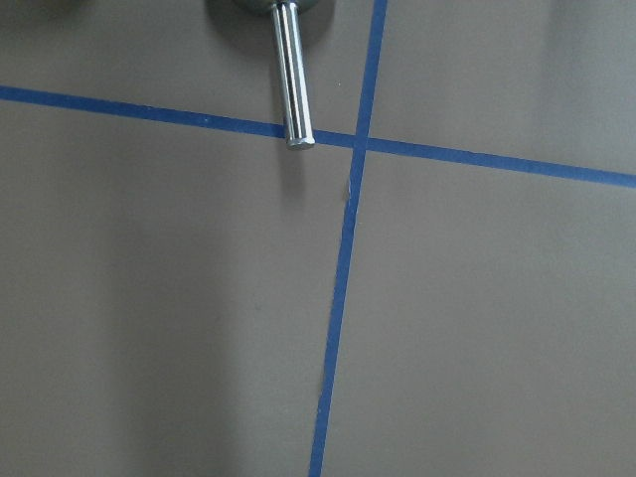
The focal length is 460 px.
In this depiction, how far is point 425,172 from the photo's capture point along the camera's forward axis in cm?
36.0

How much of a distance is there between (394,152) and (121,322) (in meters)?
0.25

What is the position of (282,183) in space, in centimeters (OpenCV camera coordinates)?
(-2.8, -4.1, 35.4)

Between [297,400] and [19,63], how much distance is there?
33.0 centimetres

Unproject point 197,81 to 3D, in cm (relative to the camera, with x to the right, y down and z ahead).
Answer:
(-9.1, -11.6, 34.4)

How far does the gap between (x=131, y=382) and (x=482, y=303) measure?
284 mm

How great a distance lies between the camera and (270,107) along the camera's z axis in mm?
349

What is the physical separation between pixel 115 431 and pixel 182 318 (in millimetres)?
104

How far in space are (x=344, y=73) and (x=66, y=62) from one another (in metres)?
0.21

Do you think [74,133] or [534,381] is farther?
[534,381]

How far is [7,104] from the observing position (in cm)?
33.7

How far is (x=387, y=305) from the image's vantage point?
0.37m

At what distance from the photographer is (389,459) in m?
0.38

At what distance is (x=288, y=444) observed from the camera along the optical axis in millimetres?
369

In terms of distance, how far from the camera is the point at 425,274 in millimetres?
366

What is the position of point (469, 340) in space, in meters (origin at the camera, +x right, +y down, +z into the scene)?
(0.122, 0.084, 0.373)

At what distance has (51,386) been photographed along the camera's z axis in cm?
35.4

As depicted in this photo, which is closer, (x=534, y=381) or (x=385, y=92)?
(x=385, y=92)

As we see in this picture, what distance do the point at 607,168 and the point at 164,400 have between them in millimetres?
399

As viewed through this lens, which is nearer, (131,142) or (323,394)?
(131,142)

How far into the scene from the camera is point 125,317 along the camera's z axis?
0.35 meters
